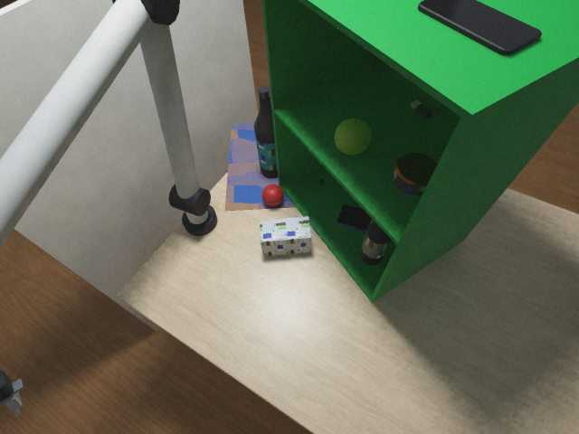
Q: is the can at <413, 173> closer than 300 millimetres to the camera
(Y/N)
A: N
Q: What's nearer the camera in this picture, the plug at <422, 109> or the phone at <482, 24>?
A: The phone is closer.
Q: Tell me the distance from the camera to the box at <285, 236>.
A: The camera is 853 millimetres from the box at <285, 236>.
